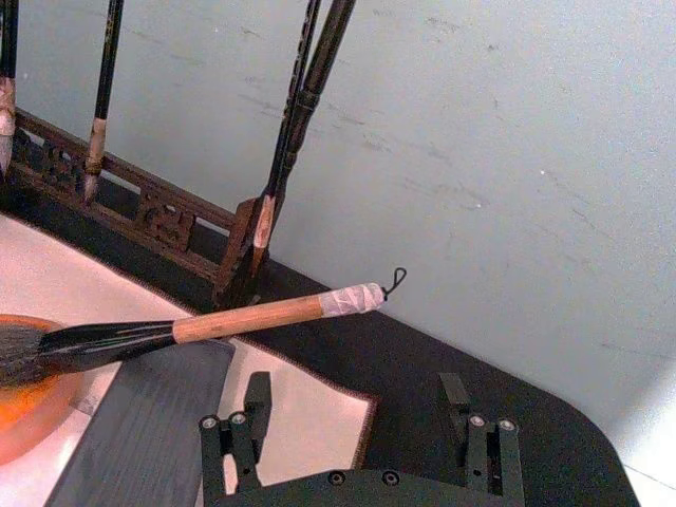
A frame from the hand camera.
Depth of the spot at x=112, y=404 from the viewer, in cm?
21.6 centimeters
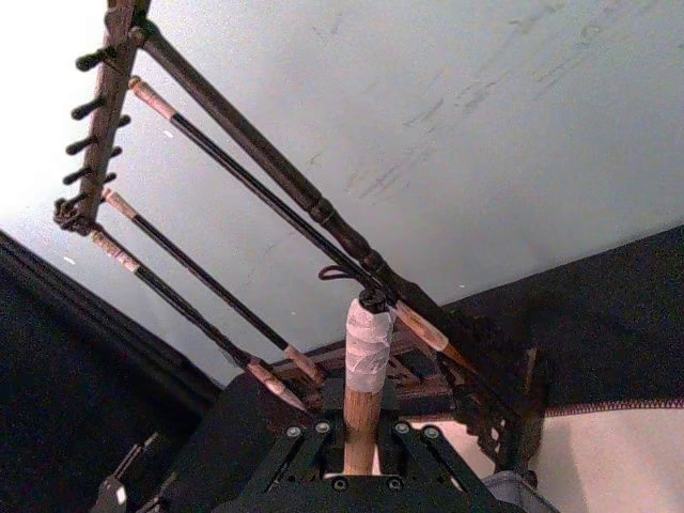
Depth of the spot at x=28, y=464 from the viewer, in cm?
87.3 centimeters
